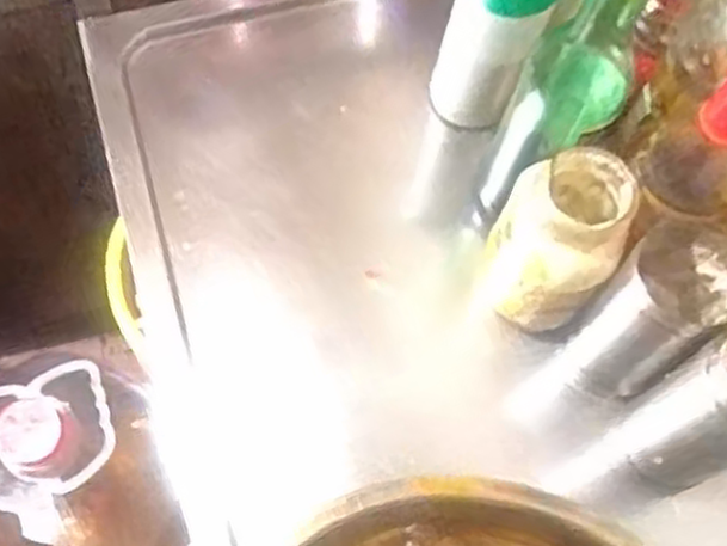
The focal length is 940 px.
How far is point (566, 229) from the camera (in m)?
0.55
